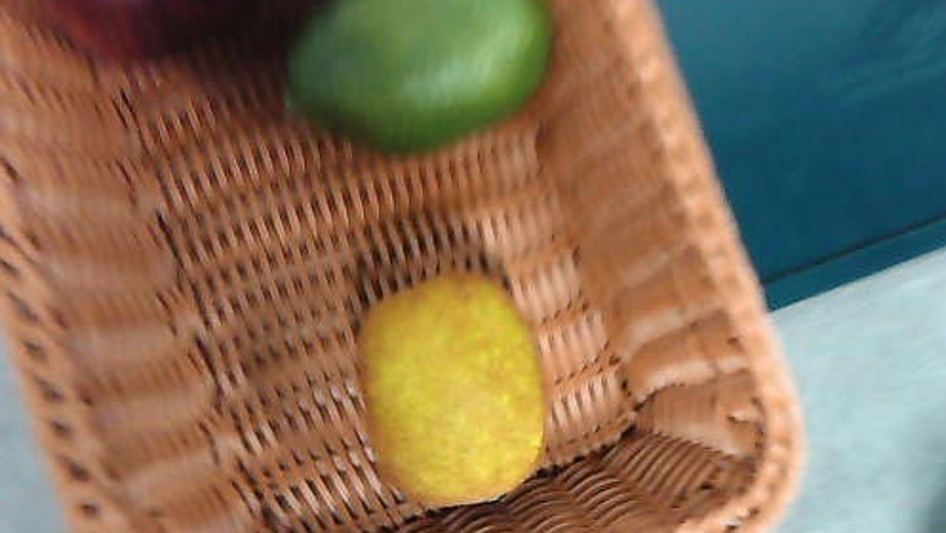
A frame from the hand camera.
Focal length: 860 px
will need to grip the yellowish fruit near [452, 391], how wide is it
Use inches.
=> Approximately 2.1 inches
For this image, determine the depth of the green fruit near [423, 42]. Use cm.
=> Approximately 25.1 centimetres
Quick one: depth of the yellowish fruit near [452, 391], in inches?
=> Approximately 9.7 inches
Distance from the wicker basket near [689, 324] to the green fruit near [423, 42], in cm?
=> Approximately 11.5 centimetres
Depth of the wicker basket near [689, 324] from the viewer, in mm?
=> Approximately 268 millimetres
